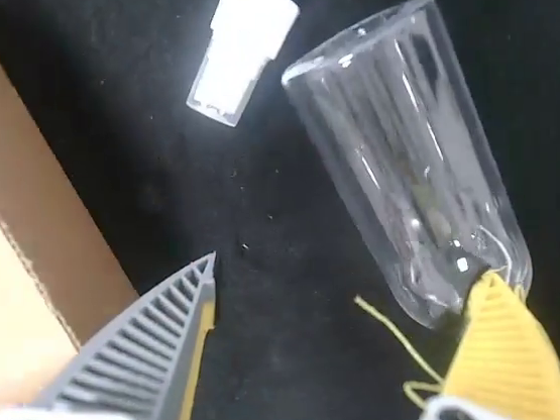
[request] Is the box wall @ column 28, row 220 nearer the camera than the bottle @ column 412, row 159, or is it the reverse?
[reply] The box wall
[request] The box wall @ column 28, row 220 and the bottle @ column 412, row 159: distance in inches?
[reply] ~4.7 in
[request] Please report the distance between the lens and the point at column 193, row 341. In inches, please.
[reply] ~4.1 in
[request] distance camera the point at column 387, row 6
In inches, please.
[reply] ~6.1 in
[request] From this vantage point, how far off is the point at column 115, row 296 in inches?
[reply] ~6.3 in
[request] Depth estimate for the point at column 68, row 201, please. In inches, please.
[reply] ~6.3 in
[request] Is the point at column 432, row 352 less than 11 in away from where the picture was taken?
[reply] Yes
